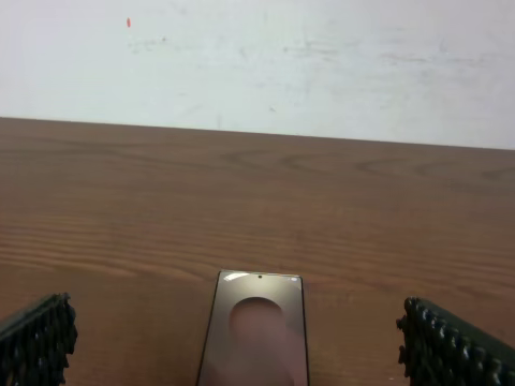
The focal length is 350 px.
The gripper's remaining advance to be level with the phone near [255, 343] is 115 mm.
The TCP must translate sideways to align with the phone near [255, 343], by 9 mm to the right.
